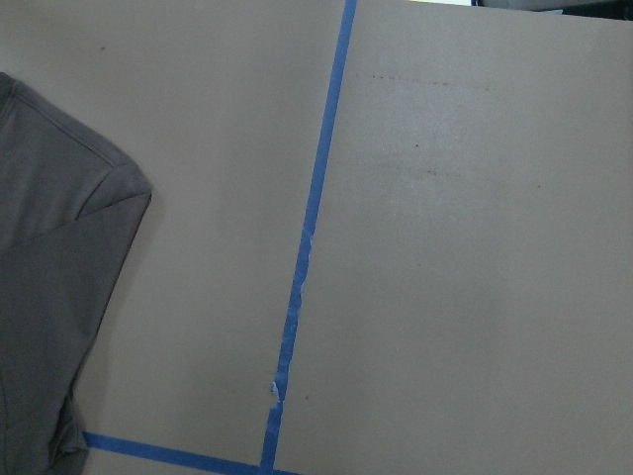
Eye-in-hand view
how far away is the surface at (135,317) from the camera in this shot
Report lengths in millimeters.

around 360 mm

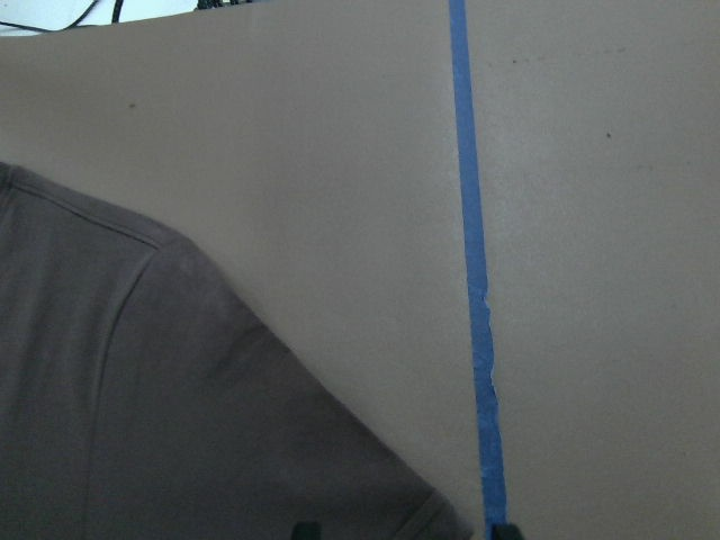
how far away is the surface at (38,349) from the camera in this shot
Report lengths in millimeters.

around 283 mm

